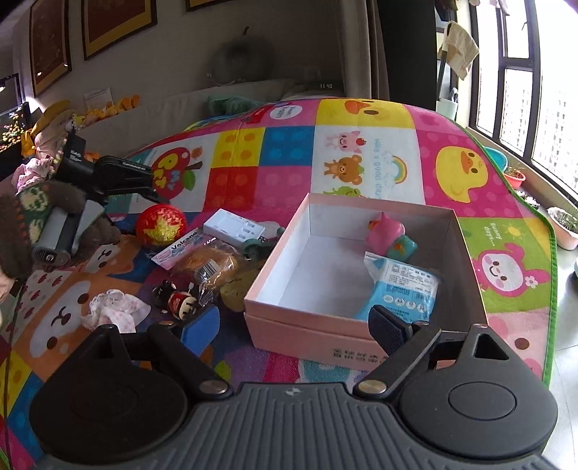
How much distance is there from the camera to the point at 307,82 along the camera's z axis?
1.011 m

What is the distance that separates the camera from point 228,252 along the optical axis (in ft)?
1.007

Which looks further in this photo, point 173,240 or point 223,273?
point 173,240

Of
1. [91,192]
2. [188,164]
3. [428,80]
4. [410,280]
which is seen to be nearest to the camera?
[410,280]

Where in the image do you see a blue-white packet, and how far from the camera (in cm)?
(401, 286), 23.3 cm

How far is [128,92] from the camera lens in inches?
50.20

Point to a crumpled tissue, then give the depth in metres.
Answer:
[116, 311], 0.251 metres

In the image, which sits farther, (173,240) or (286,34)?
(286,34)

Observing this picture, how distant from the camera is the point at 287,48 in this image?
1059mm

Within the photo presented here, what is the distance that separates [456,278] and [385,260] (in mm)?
83

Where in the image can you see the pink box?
[325, 336]

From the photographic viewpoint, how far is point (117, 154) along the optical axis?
128.7 centimetres

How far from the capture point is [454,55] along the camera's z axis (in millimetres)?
948

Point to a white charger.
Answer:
[235, 228]

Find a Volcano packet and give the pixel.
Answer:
[181, 250]

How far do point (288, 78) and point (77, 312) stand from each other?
1.268m

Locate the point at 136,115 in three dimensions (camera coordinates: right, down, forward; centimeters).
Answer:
(-85.9, -70.2, 117.5)

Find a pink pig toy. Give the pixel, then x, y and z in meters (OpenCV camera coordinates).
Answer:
(388, 231), at (0.117, -0.015, 0.315)

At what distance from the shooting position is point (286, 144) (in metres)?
0.493

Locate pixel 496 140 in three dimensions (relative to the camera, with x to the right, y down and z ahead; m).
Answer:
(2.348, -1.186, 2.269)

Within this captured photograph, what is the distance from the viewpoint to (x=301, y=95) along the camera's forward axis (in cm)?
90.0

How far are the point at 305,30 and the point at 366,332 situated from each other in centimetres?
136.3

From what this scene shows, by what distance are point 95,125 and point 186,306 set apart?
5.603ft
